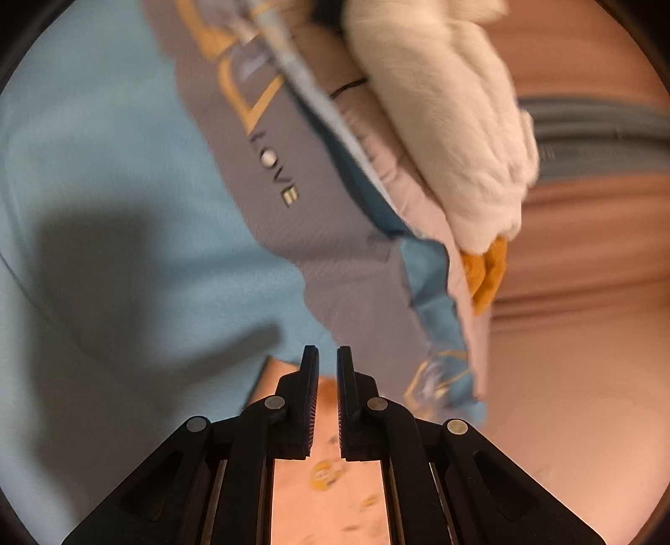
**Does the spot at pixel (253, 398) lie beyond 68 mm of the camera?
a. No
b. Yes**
b

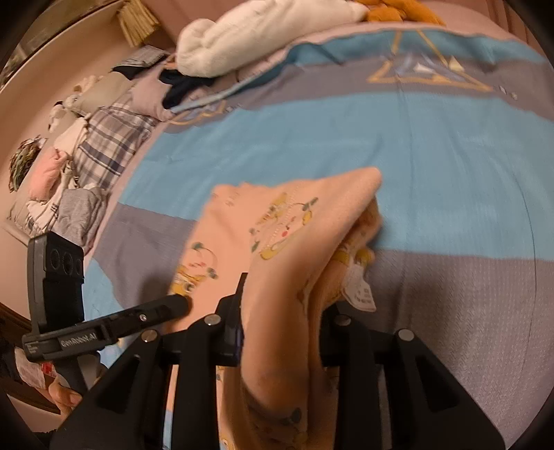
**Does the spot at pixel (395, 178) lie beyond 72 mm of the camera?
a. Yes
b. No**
a

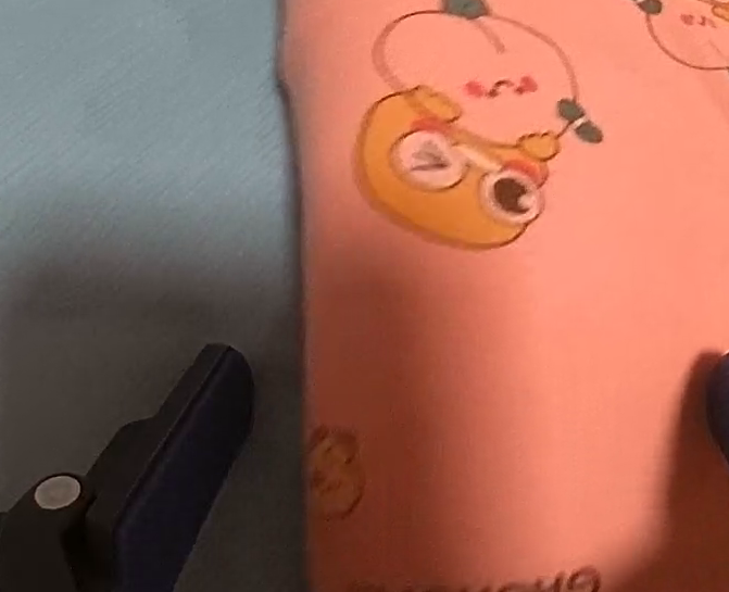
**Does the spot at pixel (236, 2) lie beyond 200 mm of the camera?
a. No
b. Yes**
a

